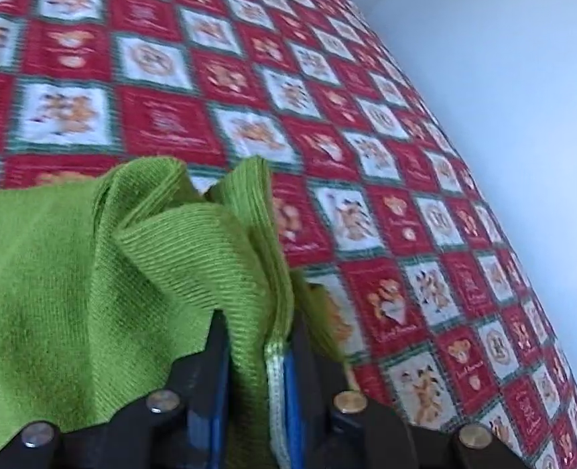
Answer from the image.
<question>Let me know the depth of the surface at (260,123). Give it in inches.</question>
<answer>That's 16.7in.</answer>
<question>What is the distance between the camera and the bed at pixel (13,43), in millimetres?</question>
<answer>Looks like 290mm.</answer>
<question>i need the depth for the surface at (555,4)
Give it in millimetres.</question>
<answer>1182mm, roughly.</answer>
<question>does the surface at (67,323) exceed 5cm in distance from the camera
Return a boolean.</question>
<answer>true</answer>
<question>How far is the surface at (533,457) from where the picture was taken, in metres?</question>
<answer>Close to 0.400m.</answer>
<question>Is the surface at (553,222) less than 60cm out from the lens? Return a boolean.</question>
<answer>false</answer>
